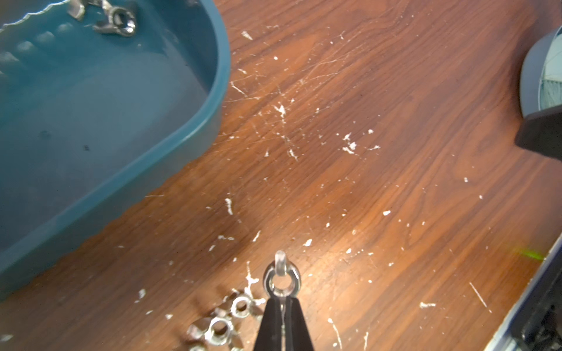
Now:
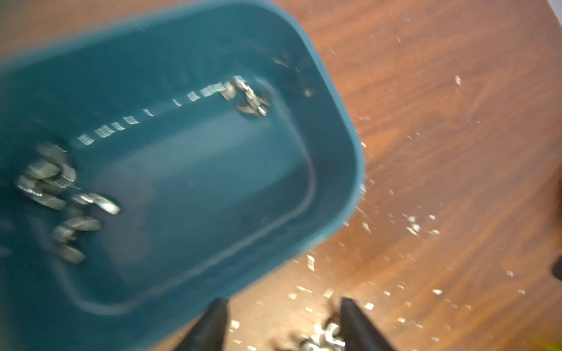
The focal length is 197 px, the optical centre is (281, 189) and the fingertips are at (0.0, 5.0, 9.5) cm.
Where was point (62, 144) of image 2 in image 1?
out of view
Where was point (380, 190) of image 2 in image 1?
[303, 109]
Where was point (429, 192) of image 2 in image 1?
[363, 103]
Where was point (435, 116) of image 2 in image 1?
[359, 14]
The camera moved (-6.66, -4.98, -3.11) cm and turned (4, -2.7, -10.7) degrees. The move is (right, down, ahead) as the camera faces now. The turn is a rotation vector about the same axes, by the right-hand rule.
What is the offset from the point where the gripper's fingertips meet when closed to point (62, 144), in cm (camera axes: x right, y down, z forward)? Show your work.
In image 1: out of view, so can't triangulate
Depth by eye ≈ 15.6 cm
Right of the camera = (x - centre x) × depth / focal length = (62 - 281) × 15.6 / 197 = -17.3 cm
Down from the camera = (y - centre y) × depth / focal length = (144 - 189) × 15.6 / 197 = -3.6 cm
Offset = (right, down, depth) - fingertips = (-17.3, -3.6, 15.6) - (0.0, 5.0, 9.5) = (-17.3, -8.6, 6.1) cm
Between the fingers? no
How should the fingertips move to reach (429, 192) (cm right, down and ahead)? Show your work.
In image 1: (363, 103)
Lens distortion: small, but non-square pixels can throw off triangulation
Depth by eye ≈ 22.2 cm
Right of the camera = (x - centre x) × depth / focal length = (429 - 281) × 22.2 / 197 = 16.7 cm
Down from the camera = (y - centre y) × depth / focal length = (192 - 189) × 22.2 / 197 = 0.3 cm
Offset = (right, down, depth) - fingertips = (16.7, 0.3, 22.2) - (0.0, 5.0, 9.5) = (16.7, -4.7, 12.7) cm
Between the fingers? no
